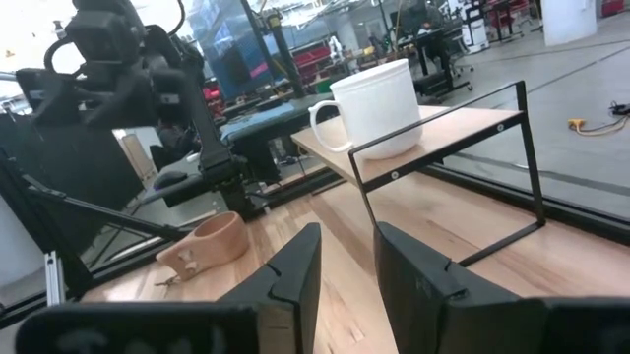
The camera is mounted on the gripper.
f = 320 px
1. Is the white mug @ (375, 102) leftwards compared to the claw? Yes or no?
no
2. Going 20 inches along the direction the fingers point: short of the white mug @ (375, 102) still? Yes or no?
no
